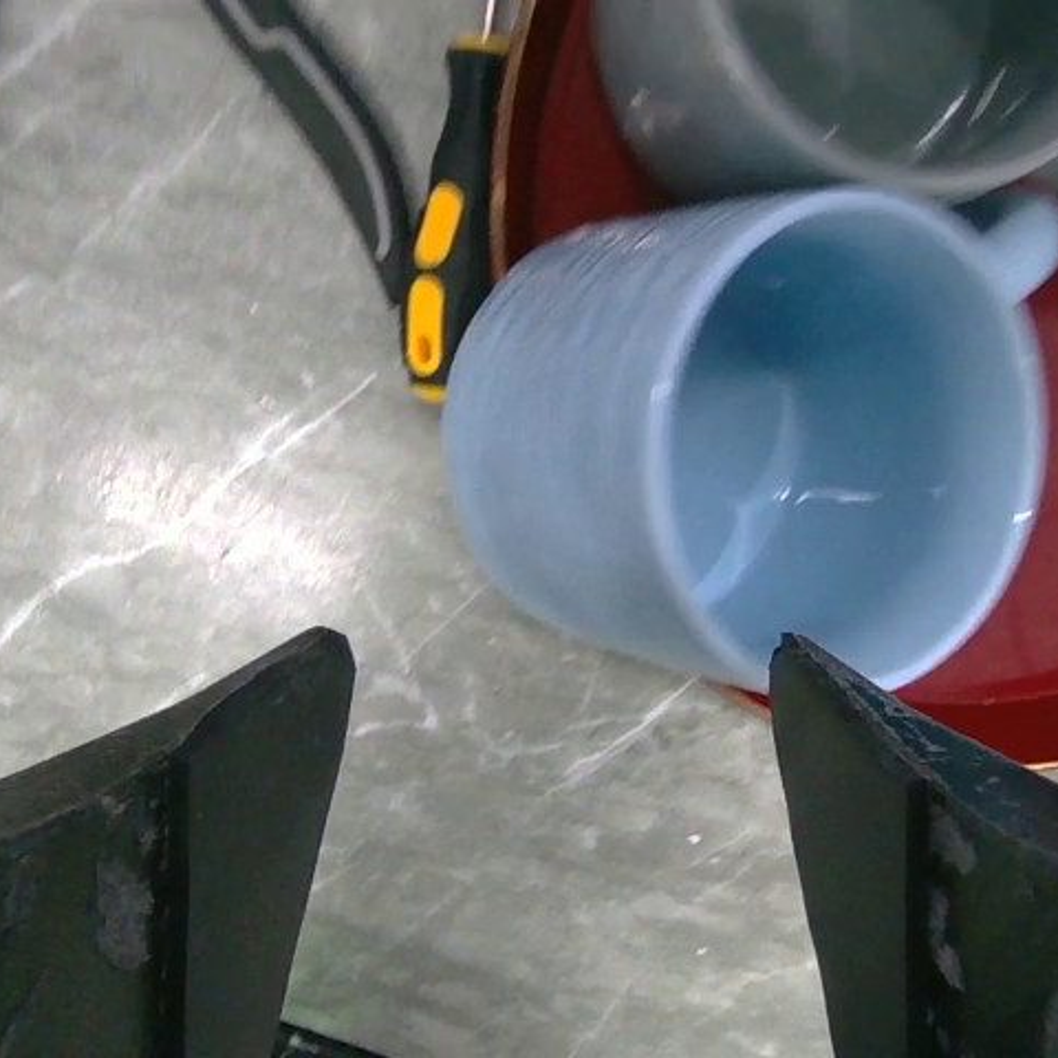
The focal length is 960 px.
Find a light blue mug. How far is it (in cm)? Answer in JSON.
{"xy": [743, 413], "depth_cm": 24.9}
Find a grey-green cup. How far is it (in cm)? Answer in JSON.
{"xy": [931, 98], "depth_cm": 23.7}
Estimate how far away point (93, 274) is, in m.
0.237
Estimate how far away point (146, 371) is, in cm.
24.5
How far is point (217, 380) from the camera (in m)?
0.248
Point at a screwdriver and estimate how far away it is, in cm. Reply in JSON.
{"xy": [450, 285], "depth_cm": 22.4}
